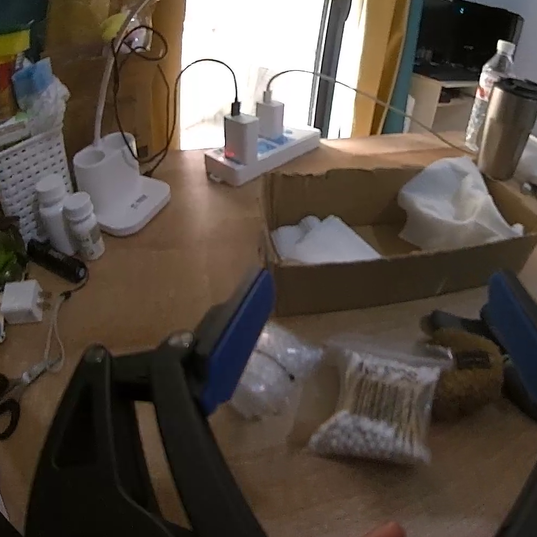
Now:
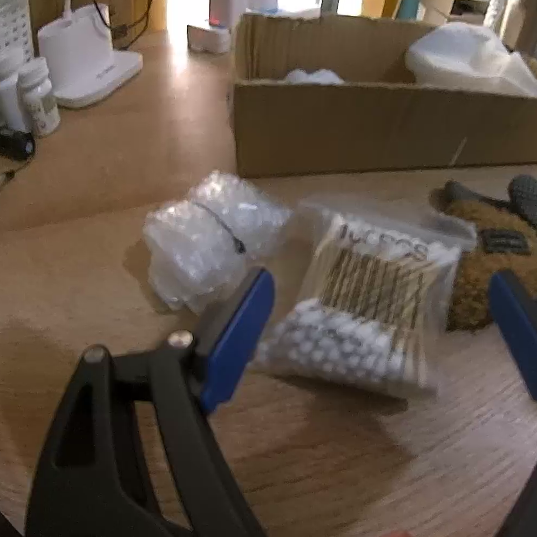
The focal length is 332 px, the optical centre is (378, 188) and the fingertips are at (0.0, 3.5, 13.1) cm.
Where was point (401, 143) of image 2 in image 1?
[397, 288]
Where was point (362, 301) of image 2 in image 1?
[376, 409]
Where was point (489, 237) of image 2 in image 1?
[461, 357]
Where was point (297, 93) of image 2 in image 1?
[320, 271]
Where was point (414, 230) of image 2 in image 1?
[407, 358]
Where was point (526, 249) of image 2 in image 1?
[488, 363]
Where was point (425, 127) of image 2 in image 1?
[414, 277]
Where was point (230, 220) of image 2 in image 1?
[283, 361]
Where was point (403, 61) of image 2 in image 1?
[396, 201]
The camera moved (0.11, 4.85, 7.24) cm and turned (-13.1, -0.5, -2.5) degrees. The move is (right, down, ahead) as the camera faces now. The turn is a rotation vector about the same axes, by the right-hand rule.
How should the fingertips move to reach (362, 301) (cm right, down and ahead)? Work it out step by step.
Match in image 1: (376, 409)
Lens distortion: too large to triangulate
Depth ≈ 11.6 cm
Right of the camera ≈ -0.6 cm
Down from the camera ≈ 4.1 cm
Offset = (right, down, depth) - fingertips = (-0.6, 4.1, 11.6) - (0.0, 3.5, 13.1) = (-0.6, 0.6, -1.5) cm
If I closed now, would that point be between the fingertips? yes
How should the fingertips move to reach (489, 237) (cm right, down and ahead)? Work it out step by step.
Match in image 1: (461, 357)
Lens distortion: too large to triangulate
Depth ≈ 16.0 cm
Right of the camera ≈ 5.6 cm
Down from the camera ≈ 2.5 cm
Offset = (right, down, depth) - fingertips = (5.6, 2.5, 16.0) - (0.0, 3.5, 13.1) = (5.6, -1.0, 2.9) cm
If I closed now, would that point be between the fingertips? no
